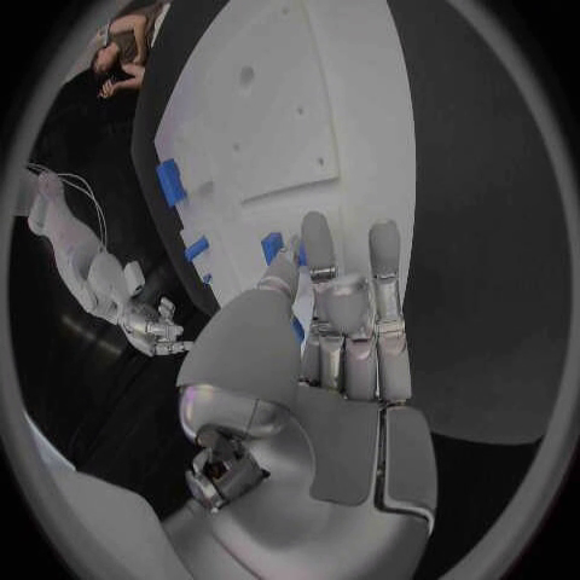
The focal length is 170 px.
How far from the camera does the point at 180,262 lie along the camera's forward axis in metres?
0.449

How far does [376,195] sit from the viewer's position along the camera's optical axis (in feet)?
0.344

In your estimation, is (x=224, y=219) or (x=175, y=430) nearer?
(x=224, y=219)

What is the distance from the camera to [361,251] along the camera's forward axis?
5.20 inches

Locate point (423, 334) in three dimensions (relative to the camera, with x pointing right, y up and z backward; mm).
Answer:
(135, -36, -136)

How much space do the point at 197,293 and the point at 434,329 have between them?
583 mm

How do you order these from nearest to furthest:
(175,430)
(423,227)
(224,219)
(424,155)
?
(424,155), (423,227), (224,219), (175,430)

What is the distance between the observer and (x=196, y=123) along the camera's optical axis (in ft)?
0.434

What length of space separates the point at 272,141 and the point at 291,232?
2.67 inches

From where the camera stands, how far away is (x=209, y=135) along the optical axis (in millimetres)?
139

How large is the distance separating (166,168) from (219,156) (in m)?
0.126

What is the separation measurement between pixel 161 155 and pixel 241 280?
0.825 ft

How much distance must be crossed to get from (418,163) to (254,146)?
0.429ft

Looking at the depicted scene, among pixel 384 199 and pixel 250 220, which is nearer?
pixel 384 199

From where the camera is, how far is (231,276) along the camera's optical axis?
261mm

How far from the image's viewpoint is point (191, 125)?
133 millimetres

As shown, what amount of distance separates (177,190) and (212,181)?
0.092m

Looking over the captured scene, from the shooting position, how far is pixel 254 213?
6.61 inches

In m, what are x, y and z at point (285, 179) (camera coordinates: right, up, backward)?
(-0.006, 0.074, -0.125)

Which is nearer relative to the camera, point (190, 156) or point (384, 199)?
point (384, 199)

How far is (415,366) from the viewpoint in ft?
0.523

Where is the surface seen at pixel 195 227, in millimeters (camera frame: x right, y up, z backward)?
(-166, 85, -243)

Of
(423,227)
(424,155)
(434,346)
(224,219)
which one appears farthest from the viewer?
(224,219)
